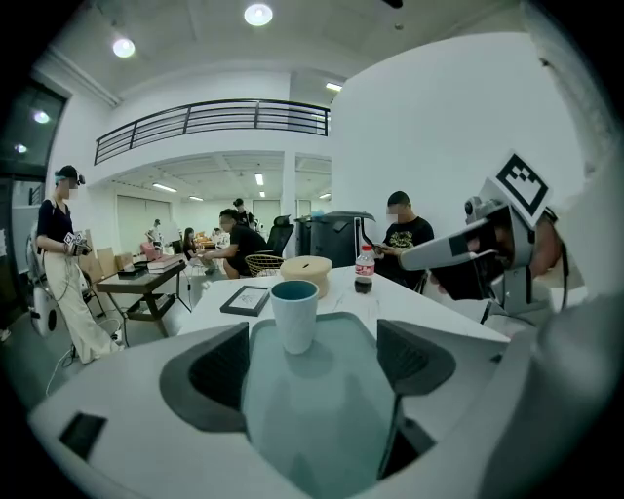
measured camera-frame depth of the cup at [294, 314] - 0.7 feet
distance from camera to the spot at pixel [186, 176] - 10.5 feet
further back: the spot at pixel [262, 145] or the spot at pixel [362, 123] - The spot at pixel [262, 145]
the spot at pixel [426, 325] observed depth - 0.9 feet
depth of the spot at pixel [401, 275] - 3.3 feet
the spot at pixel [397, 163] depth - 4.3 feet
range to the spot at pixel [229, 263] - 4.9 feet
